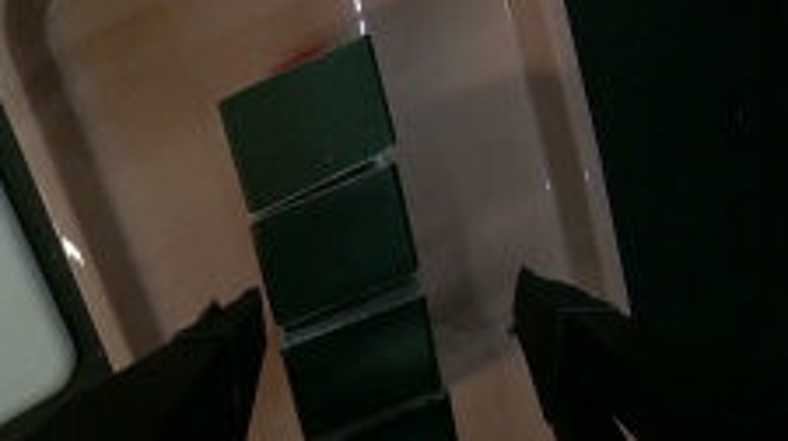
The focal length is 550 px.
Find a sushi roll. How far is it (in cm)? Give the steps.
Position in the image: (341, 246)
Endpoints: (265, 275), (409, 221)
Size in pixels = sqrt((409 - 265)**2 + (275 - 221)**2) = 154 px
Actual size ~ 3.5 cm
Distance = focal length * actual size / size in pixels = 550 * 3.5 / 154 = 12.5 cm
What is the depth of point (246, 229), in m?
0.170
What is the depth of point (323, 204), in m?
0.126
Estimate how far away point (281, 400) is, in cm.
18.0
